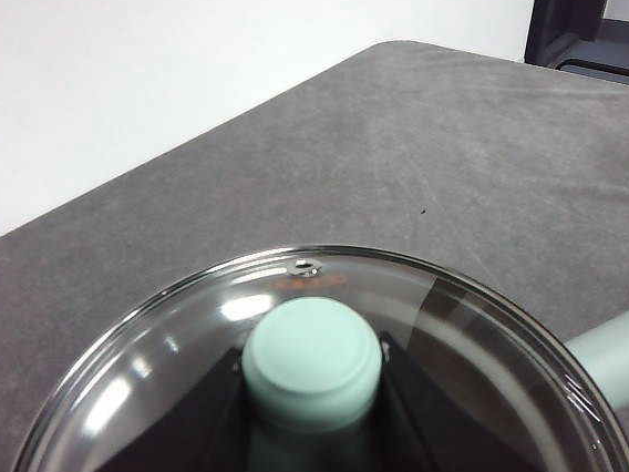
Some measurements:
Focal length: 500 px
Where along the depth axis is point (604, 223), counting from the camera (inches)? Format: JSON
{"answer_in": 16.8}
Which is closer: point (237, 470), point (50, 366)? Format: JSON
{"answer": "point (237, 470)"}
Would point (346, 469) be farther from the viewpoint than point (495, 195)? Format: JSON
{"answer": false}
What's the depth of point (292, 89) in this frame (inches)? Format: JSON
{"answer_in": 26.6}
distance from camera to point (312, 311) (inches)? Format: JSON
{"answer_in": 4.5}
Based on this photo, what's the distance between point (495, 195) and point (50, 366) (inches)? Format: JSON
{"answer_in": 15.3}
